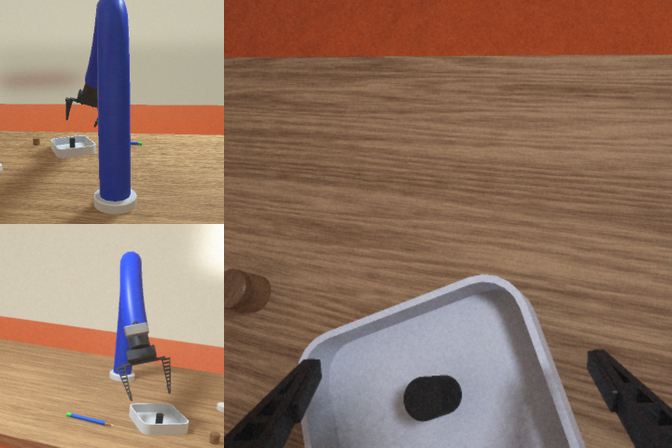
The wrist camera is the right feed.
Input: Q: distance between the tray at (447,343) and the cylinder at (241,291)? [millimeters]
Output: ~125 millimeters
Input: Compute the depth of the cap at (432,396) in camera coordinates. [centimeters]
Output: 19.6 centimeters, roughly.
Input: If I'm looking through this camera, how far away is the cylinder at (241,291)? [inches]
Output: Around 10.2 inches.
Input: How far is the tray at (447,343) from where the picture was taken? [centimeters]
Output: Somewhere near 23.1 centimeters.
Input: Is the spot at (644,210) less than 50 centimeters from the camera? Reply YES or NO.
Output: YES.
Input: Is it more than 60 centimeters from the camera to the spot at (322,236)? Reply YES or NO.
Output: NO.
